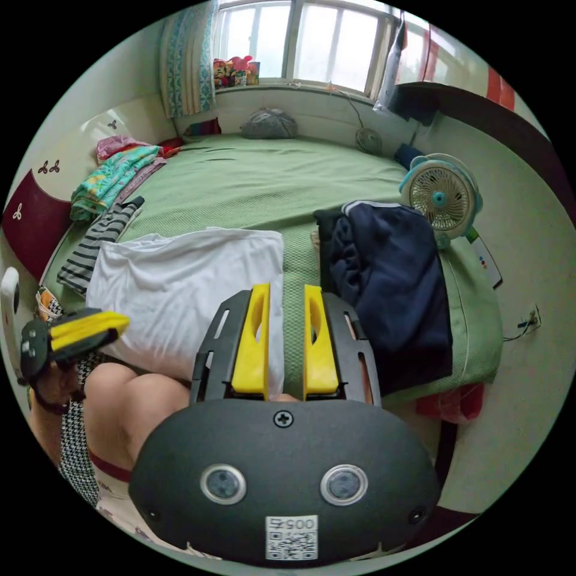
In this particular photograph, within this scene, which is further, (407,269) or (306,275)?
(306,275)

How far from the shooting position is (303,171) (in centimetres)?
64.3

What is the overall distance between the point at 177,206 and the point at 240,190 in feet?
0.740

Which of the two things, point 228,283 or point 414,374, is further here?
point 228,283

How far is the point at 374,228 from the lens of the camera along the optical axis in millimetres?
239

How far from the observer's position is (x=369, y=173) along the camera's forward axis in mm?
713

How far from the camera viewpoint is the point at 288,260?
376mm

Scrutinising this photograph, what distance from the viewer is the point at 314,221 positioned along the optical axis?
1.433 ft

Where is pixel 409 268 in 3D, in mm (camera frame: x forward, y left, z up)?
(243, -211, 38)

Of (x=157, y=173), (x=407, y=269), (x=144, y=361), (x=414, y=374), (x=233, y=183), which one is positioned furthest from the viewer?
(x=157, y=173)

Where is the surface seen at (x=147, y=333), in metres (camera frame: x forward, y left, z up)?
(0.279, 0.300, -0.093)

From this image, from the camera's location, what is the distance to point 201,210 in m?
0.452

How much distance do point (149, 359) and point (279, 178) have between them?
711 mm

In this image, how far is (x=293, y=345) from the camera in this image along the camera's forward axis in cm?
28.9

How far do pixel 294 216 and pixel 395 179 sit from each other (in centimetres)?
78.5

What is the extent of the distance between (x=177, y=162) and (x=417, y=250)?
1253mm

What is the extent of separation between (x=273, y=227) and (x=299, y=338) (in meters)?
0.284

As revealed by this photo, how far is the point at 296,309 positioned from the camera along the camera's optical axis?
0.320 meters

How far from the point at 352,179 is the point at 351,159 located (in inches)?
13.61

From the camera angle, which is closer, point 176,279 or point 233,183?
point 176,279

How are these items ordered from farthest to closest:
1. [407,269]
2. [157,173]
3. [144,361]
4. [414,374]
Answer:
1. [157,173]
2. [144,361]
3. [407,269]
4. [414,374]

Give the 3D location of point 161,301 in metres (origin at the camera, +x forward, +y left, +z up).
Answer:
(0.310, 0.278, -0.024)

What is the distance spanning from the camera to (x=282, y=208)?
476 mm
